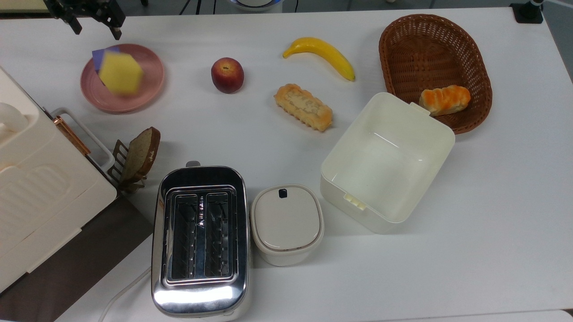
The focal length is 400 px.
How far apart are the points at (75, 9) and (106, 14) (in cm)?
5.6
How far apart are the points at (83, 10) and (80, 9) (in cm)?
0.5
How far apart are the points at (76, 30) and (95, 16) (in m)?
0.094
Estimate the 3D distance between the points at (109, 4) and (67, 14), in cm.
10.3
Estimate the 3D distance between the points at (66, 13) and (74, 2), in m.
0.071
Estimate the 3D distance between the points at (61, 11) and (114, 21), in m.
0.124
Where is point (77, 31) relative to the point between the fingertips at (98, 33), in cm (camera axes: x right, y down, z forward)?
-4.3, -0.3, -0.5
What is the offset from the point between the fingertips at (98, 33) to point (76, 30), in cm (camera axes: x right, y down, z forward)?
-4.3, -0.4, -1.1
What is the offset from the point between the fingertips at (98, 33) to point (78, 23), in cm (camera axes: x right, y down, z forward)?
-4.0, -2.0, -0.7
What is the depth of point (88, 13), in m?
0.793
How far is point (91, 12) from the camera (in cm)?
79.1
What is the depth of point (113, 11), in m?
0.791
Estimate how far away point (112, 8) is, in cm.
78.6
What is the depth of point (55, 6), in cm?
81.0
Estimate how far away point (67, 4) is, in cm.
75.0
